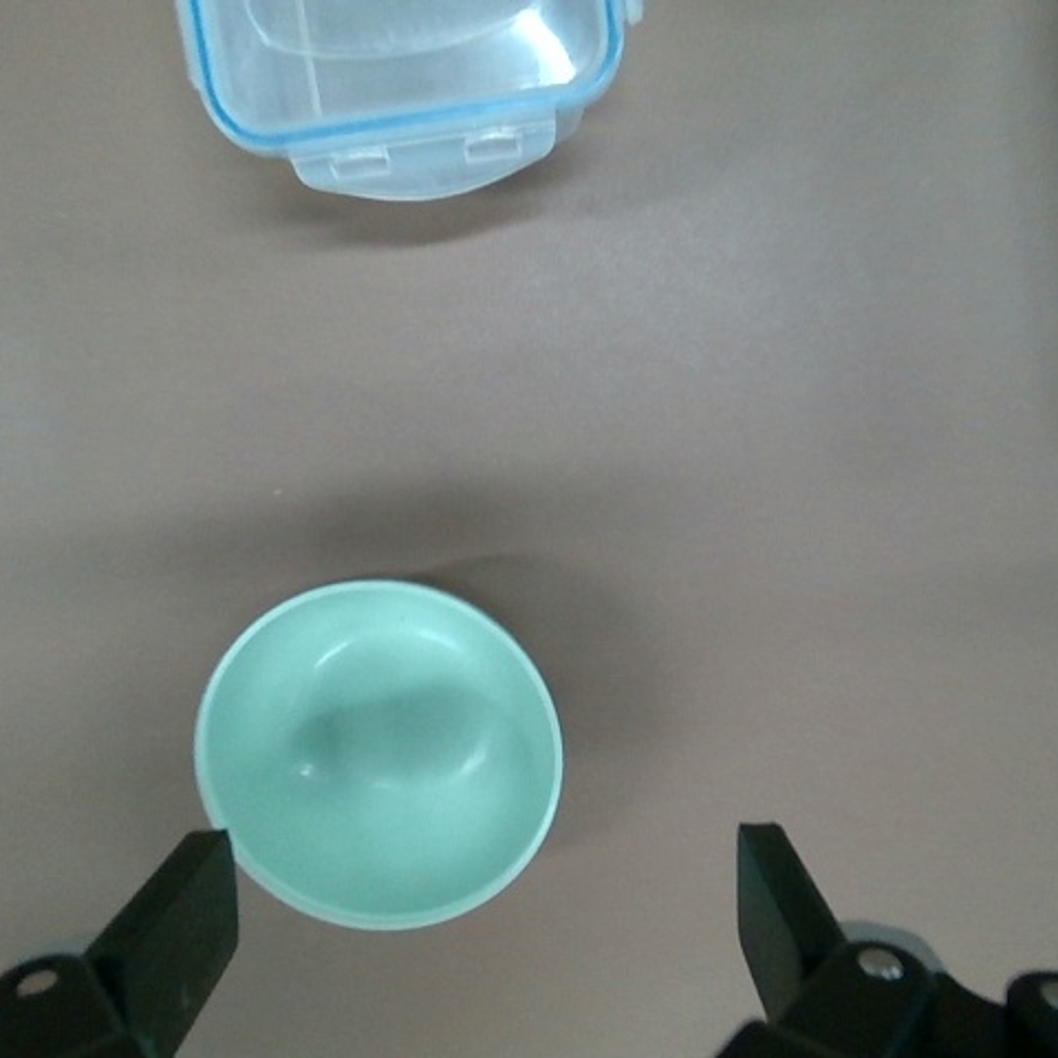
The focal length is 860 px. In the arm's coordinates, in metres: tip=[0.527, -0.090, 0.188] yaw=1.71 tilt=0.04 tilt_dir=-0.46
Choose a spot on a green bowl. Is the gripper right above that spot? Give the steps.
Green bowl: pixel (378, 739)
Spot straight below the gripper: (521, 611)
Offset right in the image ~ -0.061 m
Offset up in the image ~ -0.052 m
Image right, in the arm's axes = (cos(yaw), sin(yaw)) = (cos(1.71), sin(1.71)) = (-0.139, 0.990)
Image up, in the arm's axes = (-sin(yaw), cos(yaw)) = (-0.990, -0.139)
Move = offset right * image right + offset up * image up = -0.061 * (-0.139, 0.990) + (-0.052) * (-0.990, -0.139) = (0.060, -0.053) m
New position = tip + move = (0.527, -0.090) + (0.060, -0.053) = (0.587, -0.143) m
Distance to move = sqrt(0.060**2 + (-0.053)**2) = 0.080 m
Lined up (within 0.02 m)? 0.080 >= 0.02, so no
